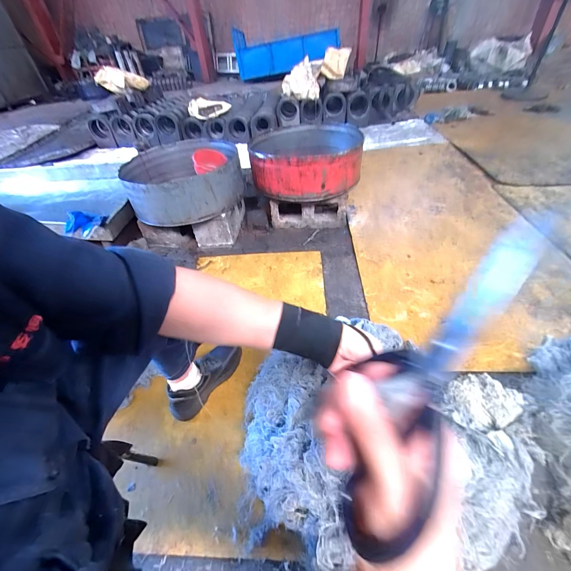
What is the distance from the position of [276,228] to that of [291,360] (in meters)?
0.848

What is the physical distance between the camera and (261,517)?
2.048 feet

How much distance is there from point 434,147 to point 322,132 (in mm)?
1023

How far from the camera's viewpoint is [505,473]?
1.873 ft

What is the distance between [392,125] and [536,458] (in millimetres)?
2462

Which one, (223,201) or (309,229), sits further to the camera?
(309,229)

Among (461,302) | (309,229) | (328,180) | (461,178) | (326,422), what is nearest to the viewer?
(326,422)

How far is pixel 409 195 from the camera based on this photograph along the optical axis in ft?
5.267

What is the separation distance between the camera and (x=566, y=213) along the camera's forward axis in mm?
1329

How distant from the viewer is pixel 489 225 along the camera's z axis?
132.7cm

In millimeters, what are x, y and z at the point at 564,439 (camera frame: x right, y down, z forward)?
(598, 329, 618)

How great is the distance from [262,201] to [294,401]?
1219 mm

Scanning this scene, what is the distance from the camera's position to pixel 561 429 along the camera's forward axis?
631 millimetres

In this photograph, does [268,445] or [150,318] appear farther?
[268,445]

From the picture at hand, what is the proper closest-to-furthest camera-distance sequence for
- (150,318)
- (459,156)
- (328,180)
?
1. (150,318)
2. (328,180)
3. (459,156)

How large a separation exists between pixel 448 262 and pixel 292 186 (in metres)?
0.740

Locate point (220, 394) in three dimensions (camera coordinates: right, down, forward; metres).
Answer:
(-0.197, 0.325, 0.843)

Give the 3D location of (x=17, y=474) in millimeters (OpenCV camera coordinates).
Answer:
(-203, 143, 212)

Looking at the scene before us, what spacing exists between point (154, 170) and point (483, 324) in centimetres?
168.2

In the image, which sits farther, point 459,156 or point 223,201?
point 459,156

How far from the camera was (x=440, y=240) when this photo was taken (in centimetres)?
125.6

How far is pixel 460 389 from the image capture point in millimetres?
758

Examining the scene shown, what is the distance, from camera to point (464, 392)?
0.748 metres
